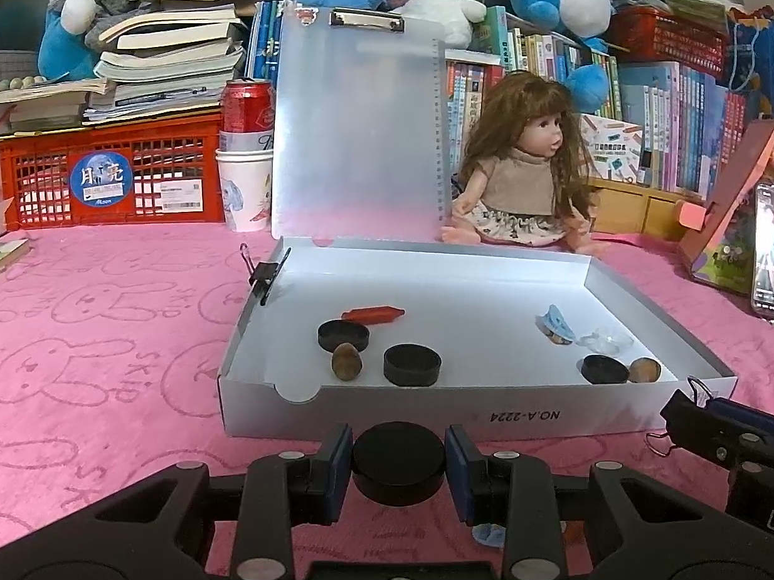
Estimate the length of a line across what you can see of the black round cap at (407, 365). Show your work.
Real span ≈ 3.4 cm
Endpoints: (384, 365), (441, 365)
Span in pixels = 441 − 384 = 57 px
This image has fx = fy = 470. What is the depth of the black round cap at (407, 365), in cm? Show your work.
Depth = focal length × real span ÷ span in pixels = 470 × 3.4 ÷ 57 = 28.0 cm
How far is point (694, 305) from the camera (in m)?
0.46
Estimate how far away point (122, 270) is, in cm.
39.4
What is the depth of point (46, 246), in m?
0.45
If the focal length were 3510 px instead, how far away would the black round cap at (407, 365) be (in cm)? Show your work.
Depth = focal length × real span ÷ span in pixels = 3510 × 3.4 ÷ 57 = 209.4 cm
